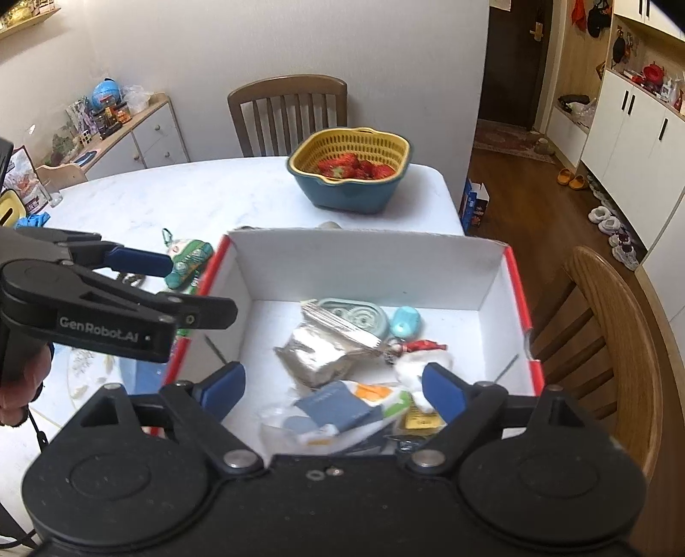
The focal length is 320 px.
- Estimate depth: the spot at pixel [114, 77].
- About 826 millimetres
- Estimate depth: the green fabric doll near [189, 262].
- About 383 millimetres
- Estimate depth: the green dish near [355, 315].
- About 330 millimetres
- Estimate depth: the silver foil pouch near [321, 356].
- About 280 millimetres
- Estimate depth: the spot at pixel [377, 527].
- About 41 millimetres
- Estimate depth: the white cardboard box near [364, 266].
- About 322 millimetres
